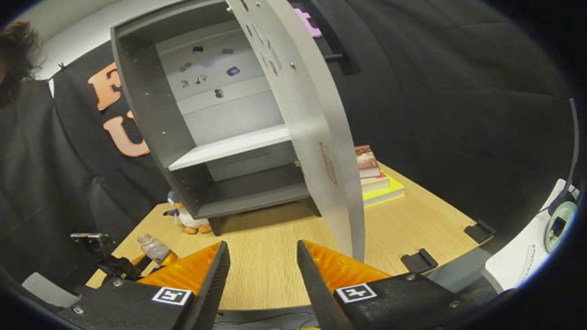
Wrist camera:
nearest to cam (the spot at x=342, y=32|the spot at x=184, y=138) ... The spot at x=184, y=138.
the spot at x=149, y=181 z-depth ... 41 inches.
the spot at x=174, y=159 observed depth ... 25 inches.
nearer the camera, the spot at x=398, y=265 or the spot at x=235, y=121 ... The spot at x=398, y=265.
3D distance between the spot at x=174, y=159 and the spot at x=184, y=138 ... 6 inches.
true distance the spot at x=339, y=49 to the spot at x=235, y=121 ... 30 inches.
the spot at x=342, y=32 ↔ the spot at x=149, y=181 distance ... 58 inches.
